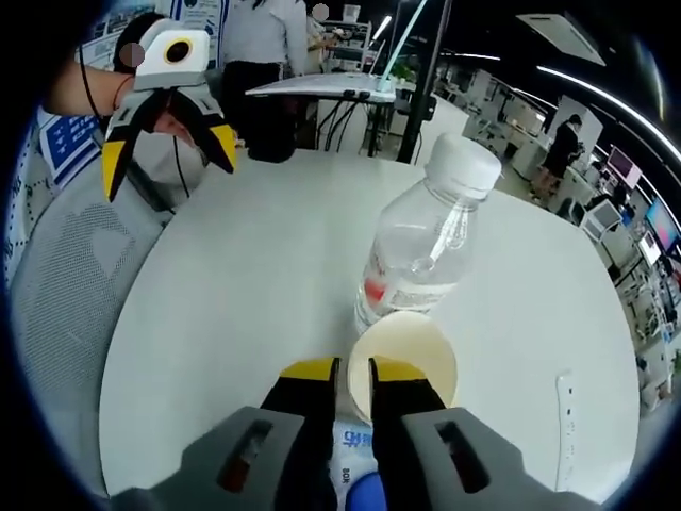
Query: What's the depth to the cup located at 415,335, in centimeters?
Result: 13 centimeters, roughly.
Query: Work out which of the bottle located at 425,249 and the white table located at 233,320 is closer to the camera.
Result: The bottle.
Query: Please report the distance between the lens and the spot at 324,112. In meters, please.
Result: 1.40 meters from the camera.
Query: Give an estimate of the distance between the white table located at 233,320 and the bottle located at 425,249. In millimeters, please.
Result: Looks like 185 millimeters.
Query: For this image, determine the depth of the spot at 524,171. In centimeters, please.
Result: The camera is 276 centimeters from the spot at 524,171.
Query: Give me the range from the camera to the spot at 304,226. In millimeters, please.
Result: I'd estimate 283 millimeters.
